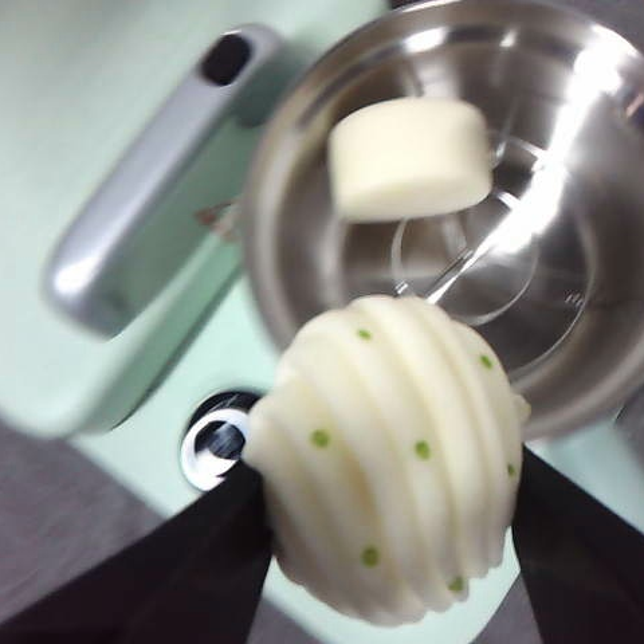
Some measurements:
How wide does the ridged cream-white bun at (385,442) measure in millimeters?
46 mm.
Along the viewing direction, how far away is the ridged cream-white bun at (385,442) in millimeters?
94 mm.
